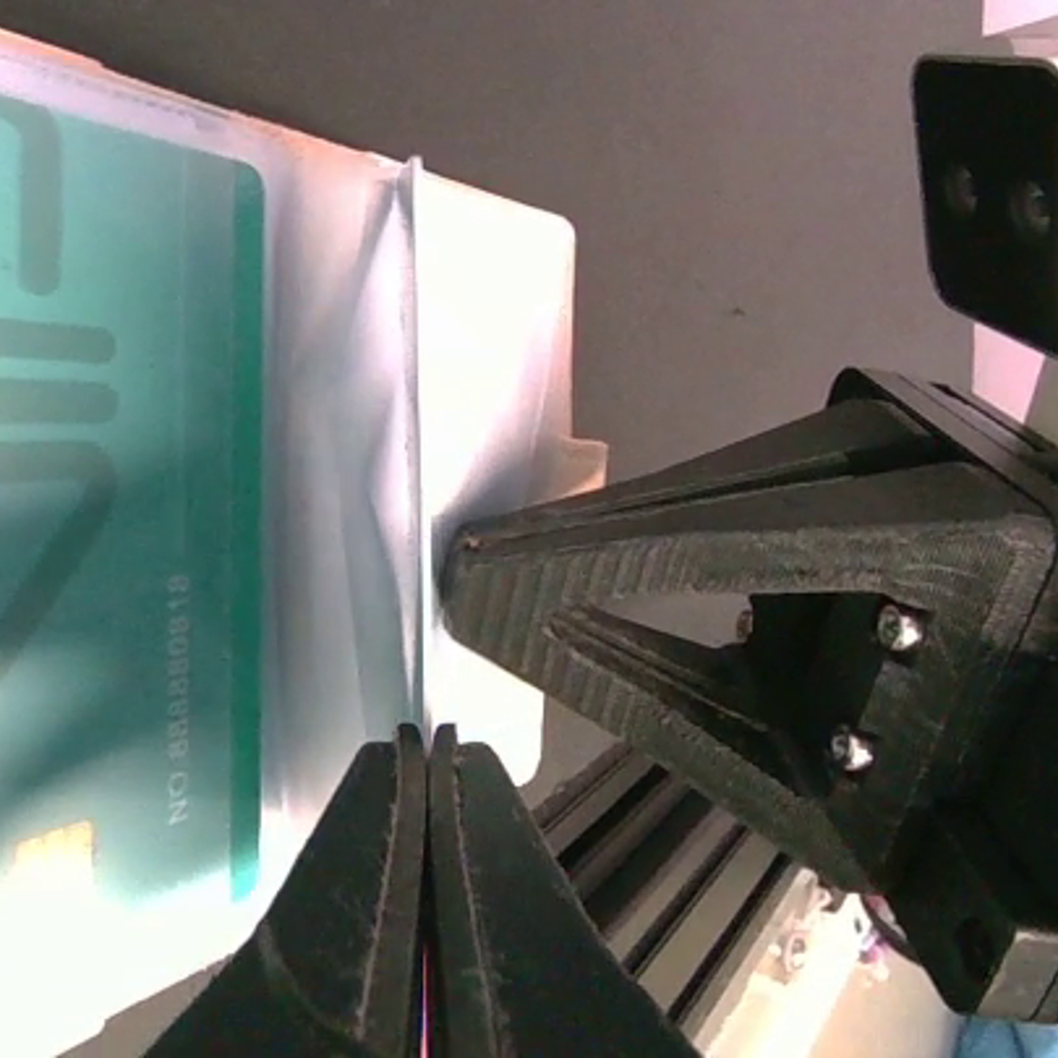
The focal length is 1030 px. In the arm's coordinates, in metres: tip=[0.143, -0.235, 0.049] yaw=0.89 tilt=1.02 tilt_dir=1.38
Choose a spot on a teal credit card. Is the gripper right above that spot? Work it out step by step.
Teal credit card: pixel (9, 314)
Where the gripper would land: (190, 730)
Gap right in the picture ≈ -0.022 m
Gap up in the picture ≈ 0.044 m
Picture right, in the arm's axes = (cos(yaw), sin(yaw)) = (cos(0.89), sin(0.89)) = (0.629, 0.777)
Picture up, in the arm's axes = (-sin(yaw), cos(yaw)) = (-0.777, 0.629)
Move = gap right × picture right + gap up × picture up = -0.022 × (0.629, 0.777) + 0.044 × (-0.777, 0.629) = (-0.048, 0.011) m
New position = tip + move = (0.143, -0.235) + (-0.048, 0.011) = (0.095, -0.224) m
Distance to move = √((-0.048)² + 0.011²) = 0.049 m
Lined up (within 0.02 m)? 0.049 ≥ 0.02, so no
